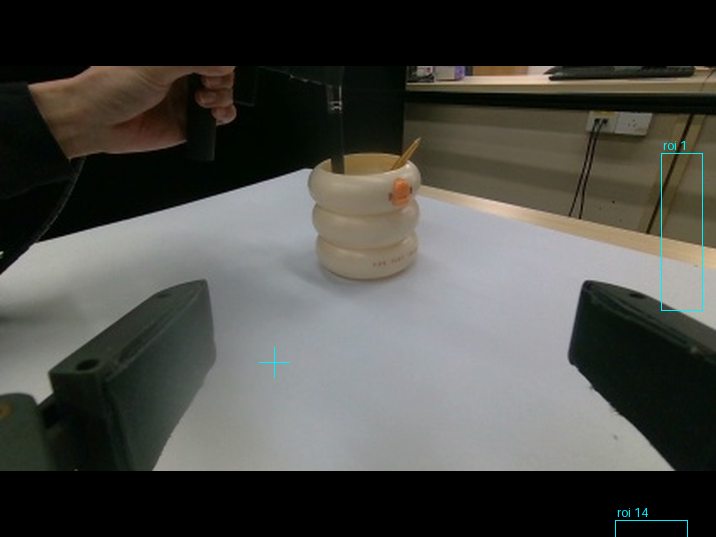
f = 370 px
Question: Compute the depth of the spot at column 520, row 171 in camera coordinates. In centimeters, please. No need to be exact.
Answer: 146

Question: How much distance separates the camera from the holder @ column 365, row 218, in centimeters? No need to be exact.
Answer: 31

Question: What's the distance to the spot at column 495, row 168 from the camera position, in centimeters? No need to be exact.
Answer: 152

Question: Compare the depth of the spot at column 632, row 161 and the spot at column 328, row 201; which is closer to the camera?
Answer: spot at column 328, row 201

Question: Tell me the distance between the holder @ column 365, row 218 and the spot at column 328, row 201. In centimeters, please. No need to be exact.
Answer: 3

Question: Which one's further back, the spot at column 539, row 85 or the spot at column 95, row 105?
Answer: spot at column 539, row 85

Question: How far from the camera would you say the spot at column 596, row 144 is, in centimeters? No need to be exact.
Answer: 127

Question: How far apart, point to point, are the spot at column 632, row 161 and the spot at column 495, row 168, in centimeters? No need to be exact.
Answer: 46

